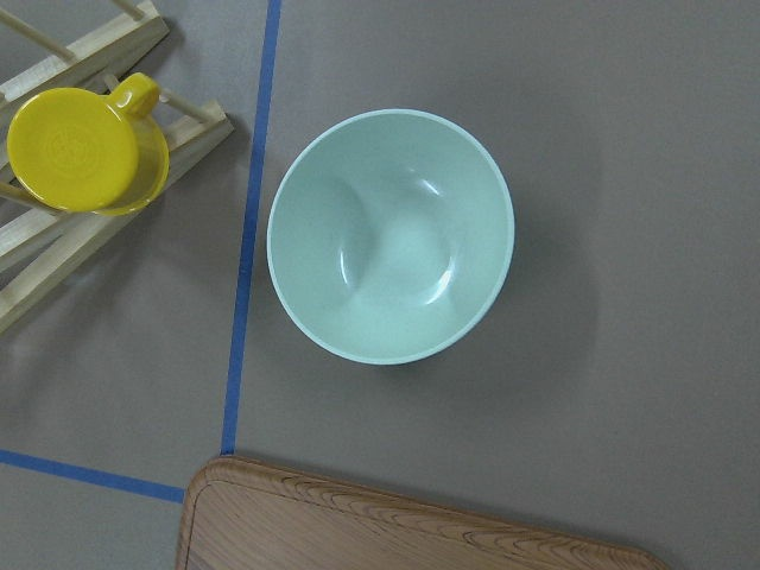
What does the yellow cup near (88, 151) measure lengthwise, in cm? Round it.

9 cm

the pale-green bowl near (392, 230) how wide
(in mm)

134 mm

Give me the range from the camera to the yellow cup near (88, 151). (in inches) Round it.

12 in

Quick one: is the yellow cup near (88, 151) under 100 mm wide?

yes

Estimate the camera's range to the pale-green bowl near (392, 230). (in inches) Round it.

13 in

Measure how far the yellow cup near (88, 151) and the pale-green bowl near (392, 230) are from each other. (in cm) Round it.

18 cm

